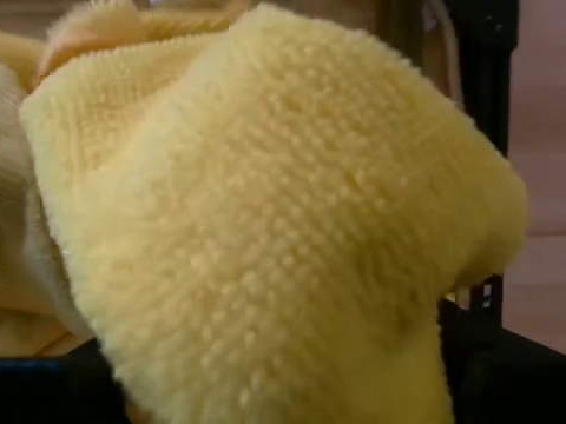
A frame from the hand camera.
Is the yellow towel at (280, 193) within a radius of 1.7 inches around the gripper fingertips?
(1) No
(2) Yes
(1)
